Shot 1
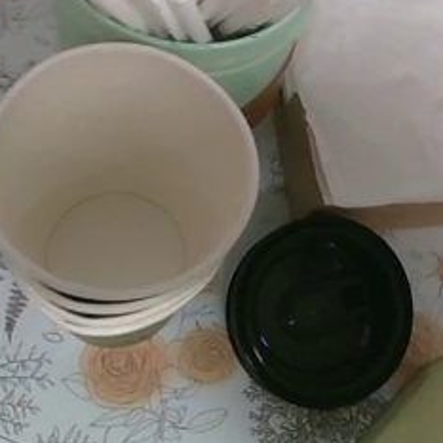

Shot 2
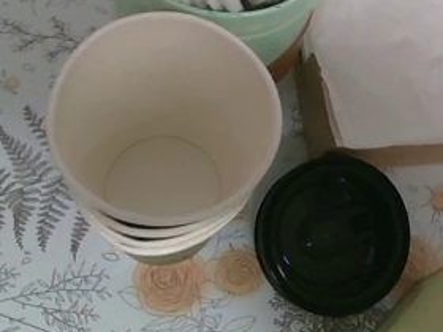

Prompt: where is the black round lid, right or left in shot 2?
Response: Right

